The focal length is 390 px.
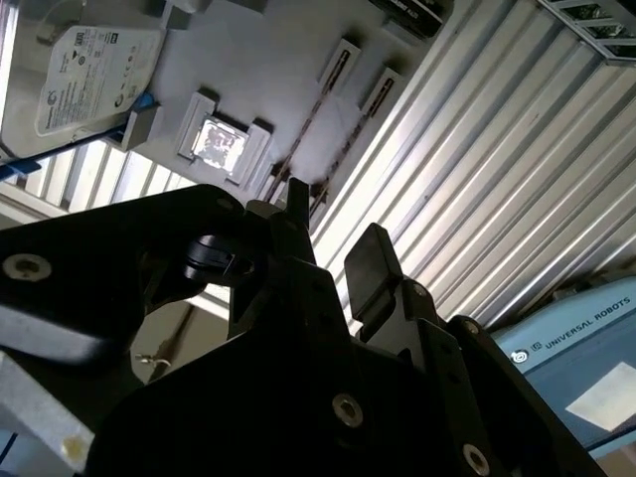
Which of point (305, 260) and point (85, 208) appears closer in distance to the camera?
point (305, 260)

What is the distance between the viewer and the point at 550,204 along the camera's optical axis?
33.7 cm

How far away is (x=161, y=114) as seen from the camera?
310mm

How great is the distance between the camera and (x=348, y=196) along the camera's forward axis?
0.343 m

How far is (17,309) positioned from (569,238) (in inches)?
15.77

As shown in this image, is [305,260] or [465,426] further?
[305,260]

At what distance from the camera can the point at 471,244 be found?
0.359 m

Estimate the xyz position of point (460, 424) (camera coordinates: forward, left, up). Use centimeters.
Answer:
(6.9, -2.5, -3.3)

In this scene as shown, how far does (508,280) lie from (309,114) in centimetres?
24.4

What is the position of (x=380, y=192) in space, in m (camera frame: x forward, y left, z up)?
(0.339, -0.055, 0.039)

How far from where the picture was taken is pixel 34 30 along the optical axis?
0.166 metres

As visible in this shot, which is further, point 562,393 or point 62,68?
point 562,393

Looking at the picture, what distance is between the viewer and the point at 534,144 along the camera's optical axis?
31.4 centimetres

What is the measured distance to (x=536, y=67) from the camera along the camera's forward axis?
0.288 meters

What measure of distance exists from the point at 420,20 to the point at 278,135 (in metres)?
0.137

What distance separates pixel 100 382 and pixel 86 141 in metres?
0.238

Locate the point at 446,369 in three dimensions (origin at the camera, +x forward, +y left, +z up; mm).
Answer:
(83, -28, -28)

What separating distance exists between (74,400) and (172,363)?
545mm

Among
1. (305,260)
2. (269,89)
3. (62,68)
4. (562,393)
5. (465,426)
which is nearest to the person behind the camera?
(465,426)

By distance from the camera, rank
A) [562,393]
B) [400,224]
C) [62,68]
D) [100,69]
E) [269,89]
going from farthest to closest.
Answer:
[562,393] → [400,224] → [269,89] → [100,69] → [62,68]

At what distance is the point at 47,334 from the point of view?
0.202 ft

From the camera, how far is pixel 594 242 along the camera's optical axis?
13.89 inches

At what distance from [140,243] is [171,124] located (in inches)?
10.24
